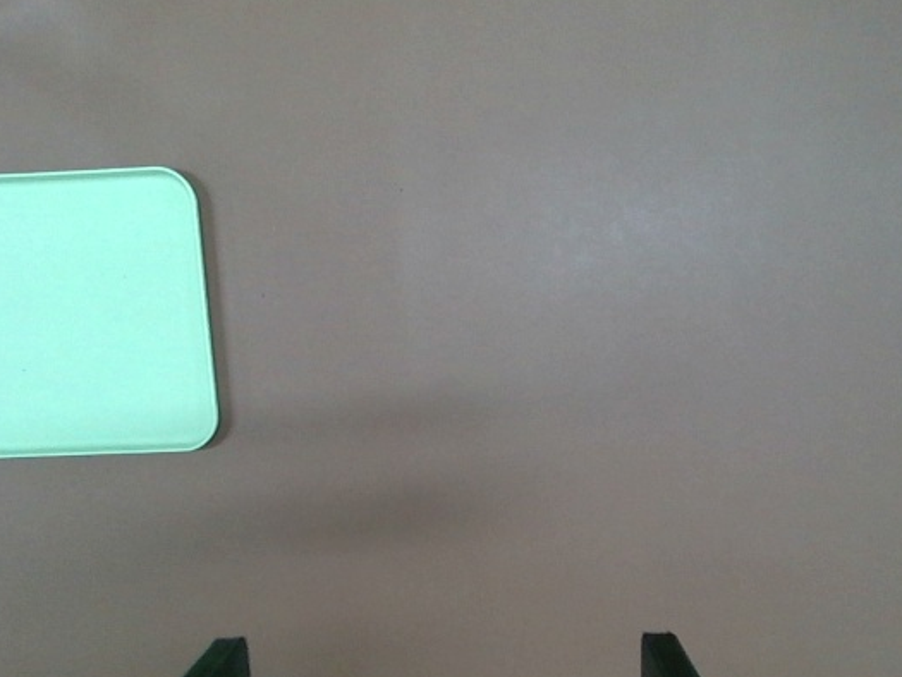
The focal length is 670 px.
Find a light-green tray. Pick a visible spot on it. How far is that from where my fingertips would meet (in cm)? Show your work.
Where the fingertips would meet: at (446, 645), depth: about 16.4 cm
Light-green tray: at (76, 335), depth: about 63.3 cm
Ahead = object depth - fingertip depth = 63.3 - 16.4 = 46.9 cm
Right of the fingertips: about -38.7 cm
Down from the fingertips: about -12.4 cm
Distance = sqrt(ahead^2 + right^2 + down^2) = sqrt(46.9^2 + (-38.7)^2 + (-12.4)^2) = 62.1 cm
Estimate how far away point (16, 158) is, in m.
0.615
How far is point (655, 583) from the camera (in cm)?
65.7
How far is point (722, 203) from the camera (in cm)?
60.3
